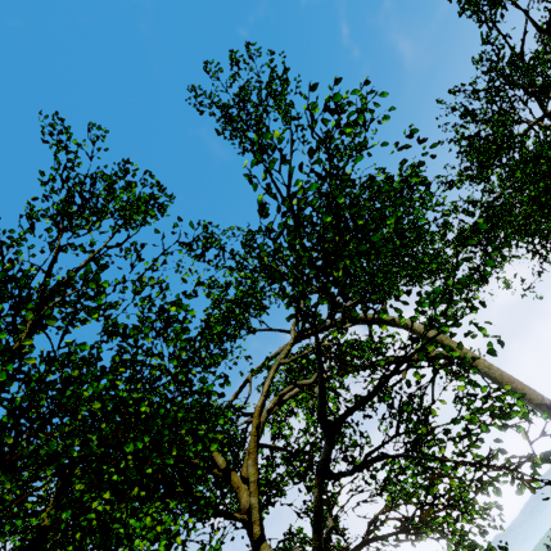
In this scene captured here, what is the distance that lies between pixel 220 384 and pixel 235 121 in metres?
24.2

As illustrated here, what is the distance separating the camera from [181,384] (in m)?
8.56

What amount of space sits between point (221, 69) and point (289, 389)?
67.5 ft

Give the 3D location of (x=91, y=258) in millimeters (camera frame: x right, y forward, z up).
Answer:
(-4836, 10669, 400)

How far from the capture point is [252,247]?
2727cm

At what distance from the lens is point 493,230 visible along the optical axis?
84.9 feet

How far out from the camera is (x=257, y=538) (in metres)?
9.02

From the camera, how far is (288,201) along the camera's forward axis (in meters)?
5.17

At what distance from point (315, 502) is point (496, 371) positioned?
18864mm

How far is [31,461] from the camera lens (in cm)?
558

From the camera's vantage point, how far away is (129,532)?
28.6ft

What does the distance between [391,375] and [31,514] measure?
5.90m

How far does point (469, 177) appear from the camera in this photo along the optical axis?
107 ft

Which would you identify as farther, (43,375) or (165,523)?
(165,523)

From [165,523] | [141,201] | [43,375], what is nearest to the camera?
[43,375]

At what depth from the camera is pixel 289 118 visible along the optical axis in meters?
26.3

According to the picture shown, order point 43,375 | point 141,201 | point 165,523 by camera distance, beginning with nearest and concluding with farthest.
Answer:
point 43,375 → point 165,523 → point 141,201

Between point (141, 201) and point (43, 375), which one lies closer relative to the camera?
point (43, 375)

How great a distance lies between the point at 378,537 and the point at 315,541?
1785mm

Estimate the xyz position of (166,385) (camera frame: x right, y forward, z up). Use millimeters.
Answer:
(-2244, 8156, -2274)

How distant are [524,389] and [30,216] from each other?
2358cm

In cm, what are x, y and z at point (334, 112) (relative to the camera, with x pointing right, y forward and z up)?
(75, 557, 210)
